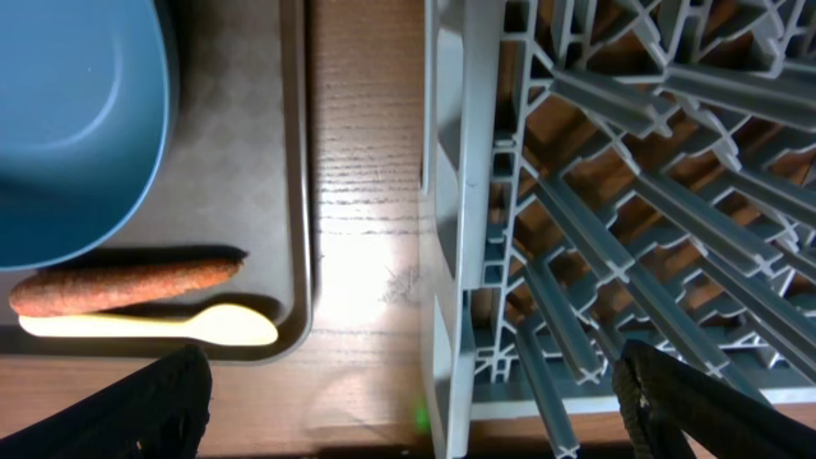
- wrist-cam end effector alignment to the bowl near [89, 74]: left by 15 cm, up by 6 cm
- gripper advance to level with the bowl: 13 cm
